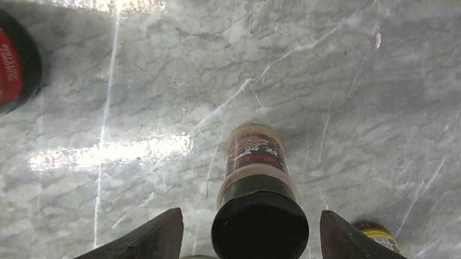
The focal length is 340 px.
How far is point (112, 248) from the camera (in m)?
0.098
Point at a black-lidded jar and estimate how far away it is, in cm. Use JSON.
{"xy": [7, 56], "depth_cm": 17.5}
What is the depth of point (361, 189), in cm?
25.4
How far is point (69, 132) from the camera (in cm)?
22.7
